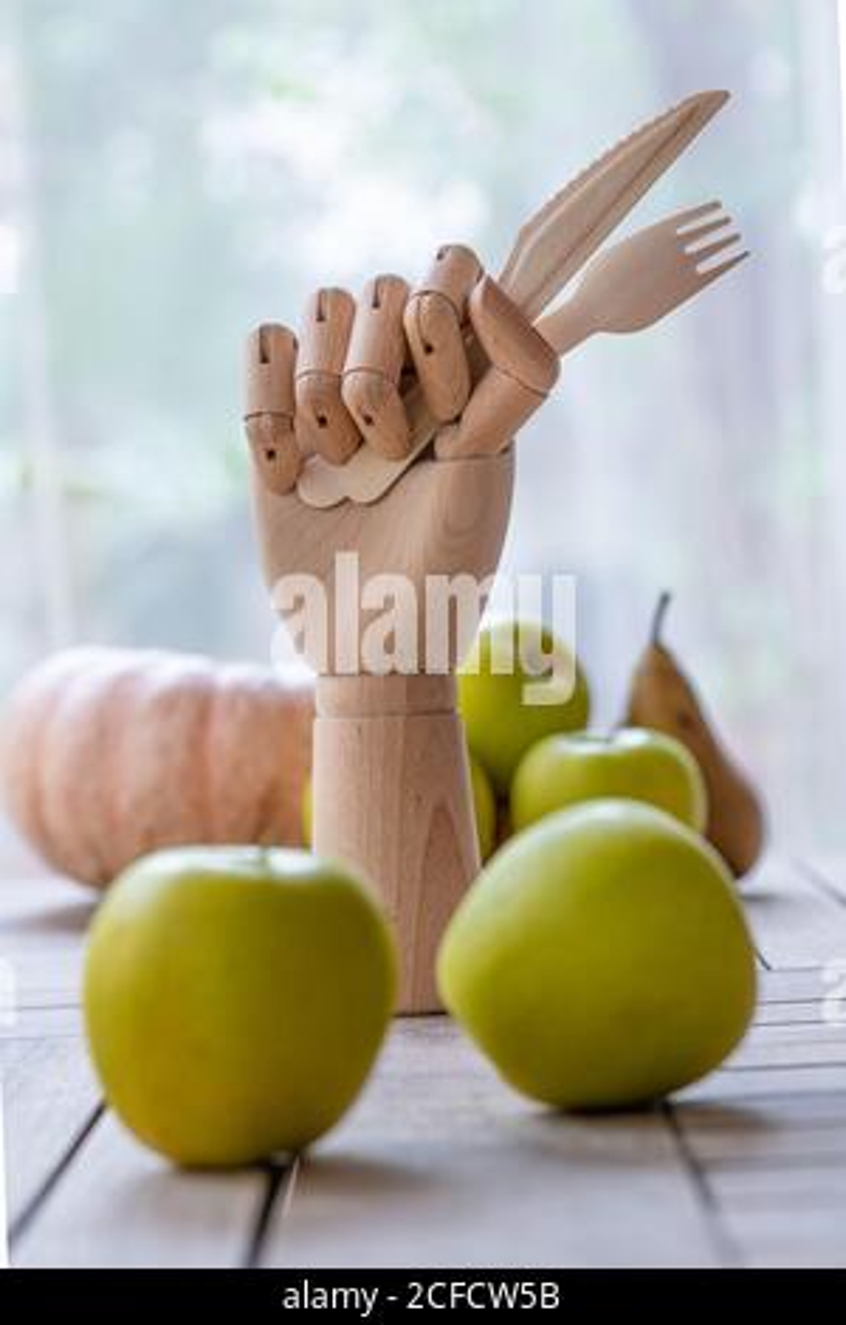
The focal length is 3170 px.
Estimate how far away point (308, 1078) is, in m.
0.777
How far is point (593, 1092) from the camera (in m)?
0.815
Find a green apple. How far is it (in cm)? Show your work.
Pixel: (235, 999)
Opposite edges: (164, 1154), (305, 852)
Size in the image = √((305 − 164)² + (1154 − 852)²) = 333 px
True size ≈ 8.2 cm
Distance from the camera = focal length × true size ÷ size in the image = 3170 × 8.2 ÷ 333 = 78.1 cm
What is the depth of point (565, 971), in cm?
80.4
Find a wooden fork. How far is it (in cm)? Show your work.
Pixel: (647, 277)
Opposite edges: (545, 339), (731, 224)
Size in the image = √((731 − 545)² + (339 − 224)²) = 219 px
True size ≈ 6.6 cm
Distance from the camera = focal length × true size ÷ size in the image = 3170 × 6.6 ÷ 219 = 95.5 cm
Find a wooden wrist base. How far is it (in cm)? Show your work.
Pixel: (399, 807)
Opposite edges: (373, 678), (435, 1010)
Size in the image = √((435 − 373)² + (1010 − 678)²) = 338 px
True size ≈ 10.3 cm
Distance from the camera = focal length × true size ÷ size in the image = 3170 × 10.3 ÷ 338 = 96.6 cm
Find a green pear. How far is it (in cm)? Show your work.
Pixel: (703, 742)
Opposite edges: (655, 613), (754, 864)
Size in the image = √((754 − 655)² + (864 − 613)²) = 270 px
True size ≈ 10.7 cm
Distance from the camera = focal length × true size ÷ size in the image = 3170 × 10.7 ÷ 270 = 125.6 cm
